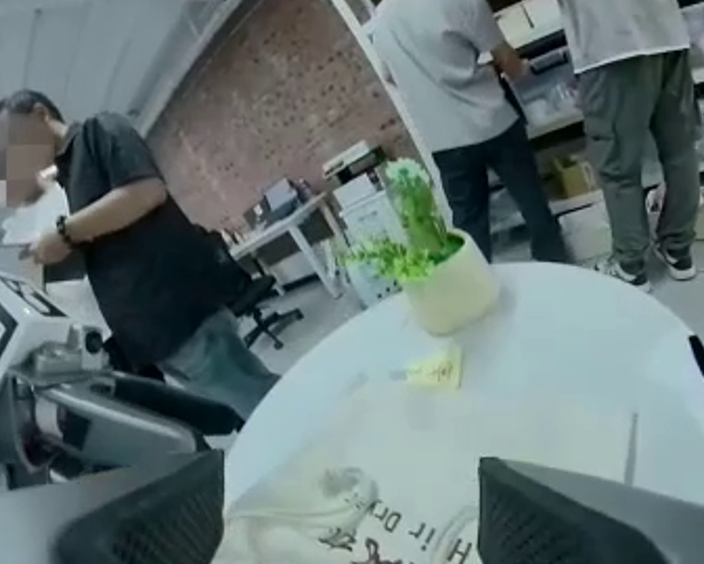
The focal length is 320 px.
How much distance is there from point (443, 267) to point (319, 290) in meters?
2.692

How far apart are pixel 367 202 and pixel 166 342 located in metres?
1.637

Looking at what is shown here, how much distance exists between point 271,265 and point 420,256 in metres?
3.371

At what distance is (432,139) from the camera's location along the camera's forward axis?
114.8 centimetres

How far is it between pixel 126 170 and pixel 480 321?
0.780 m

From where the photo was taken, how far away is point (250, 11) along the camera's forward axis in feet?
6.717

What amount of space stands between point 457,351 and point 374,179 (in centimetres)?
189.2

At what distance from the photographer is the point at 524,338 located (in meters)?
0.249

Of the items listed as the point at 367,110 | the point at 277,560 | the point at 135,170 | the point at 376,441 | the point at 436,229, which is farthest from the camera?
the point at 367,110

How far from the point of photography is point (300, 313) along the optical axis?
8.530ft

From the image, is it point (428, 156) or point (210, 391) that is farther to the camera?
point (428, 156)

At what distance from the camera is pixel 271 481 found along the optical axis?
0.808 feet

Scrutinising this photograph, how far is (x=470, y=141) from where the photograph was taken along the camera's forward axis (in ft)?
3.515

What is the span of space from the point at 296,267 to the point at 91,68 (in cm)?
271.8

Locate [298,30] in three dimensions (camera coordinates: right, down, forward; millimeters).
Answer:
(-390, -1885, 2035)

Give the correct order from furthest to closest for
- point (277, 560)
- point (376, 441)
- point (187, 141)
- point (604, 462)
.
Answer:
point (187, 141)
point (376, 441)
point (277, 560)
point (604, 462)

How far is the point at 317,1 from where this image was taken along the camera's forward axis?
1864 millimetres

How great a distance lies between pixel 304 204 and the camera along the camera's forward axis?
8.464 ft

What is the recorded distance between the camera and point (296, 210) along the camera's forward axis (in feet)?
8.359

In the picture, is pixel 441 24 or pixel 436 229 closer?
pixel 436 229

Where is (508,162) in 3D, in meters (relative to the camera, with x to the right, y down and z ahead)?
(0.578, -0.447, 1.088)

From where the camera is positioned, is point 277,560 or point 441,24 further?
point 441,24

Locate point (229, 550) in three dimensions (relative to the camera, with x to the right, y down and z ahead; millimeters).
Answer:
(-93, 202, 187)
